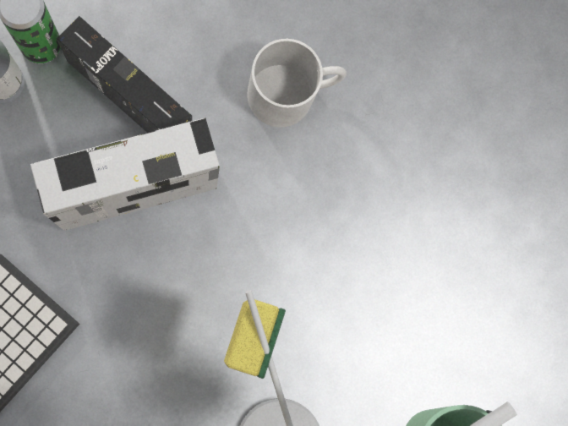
- the can at (30, 29) camera range (cm): 97.6
- the box at (127, 175) camera range (cm): 93.7
- pixel (204, 269) camera range (cm): 108.0
